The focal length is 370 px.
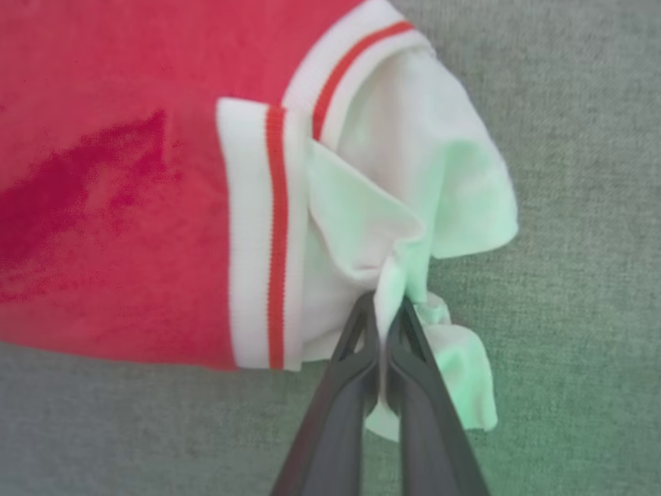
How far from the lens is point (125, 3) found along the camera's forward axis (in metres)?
0.107

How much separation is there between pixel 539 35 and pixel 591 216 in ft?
0.169

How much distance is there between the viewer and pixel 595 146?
0.092 m

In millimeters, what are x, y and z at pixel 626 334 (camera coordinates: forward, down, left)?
(96, 24, -82)

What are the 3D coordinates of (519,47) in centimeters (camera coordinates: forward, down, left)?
(9.5, -5.5, -5.1)

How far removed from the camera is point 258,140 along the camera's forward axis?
0.304ft

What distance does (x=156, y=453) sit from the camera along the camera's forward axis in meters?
0.120

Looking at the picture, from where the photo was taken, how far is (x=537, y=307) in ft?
0.327

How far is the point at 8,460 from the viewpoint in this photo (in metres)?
0.127

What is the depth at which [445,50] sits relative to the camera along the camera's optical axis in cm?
9.8

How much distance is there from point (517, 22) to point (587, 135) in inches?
1.43

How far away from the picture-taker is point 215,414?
4.58 inches

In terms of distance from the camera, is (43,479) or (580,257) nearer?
(580,257)

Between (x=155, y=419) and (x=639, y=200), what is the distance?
0.151 meters

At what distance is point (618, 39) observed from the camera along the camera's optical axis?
0.091 m

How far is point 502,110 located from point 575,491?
11.0 cm

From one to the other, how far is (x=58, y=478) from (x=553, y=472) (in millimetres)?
150

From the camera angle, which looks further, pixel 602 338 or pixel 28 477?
pixel 28 477

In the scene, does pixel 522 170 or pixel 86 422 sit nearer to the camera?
pixel 522 170

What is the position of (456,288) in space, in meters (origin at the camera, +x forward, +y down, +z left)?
(0.103, 0.011, -0.035)

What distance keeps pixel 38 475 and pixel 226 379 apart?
2.76 inches
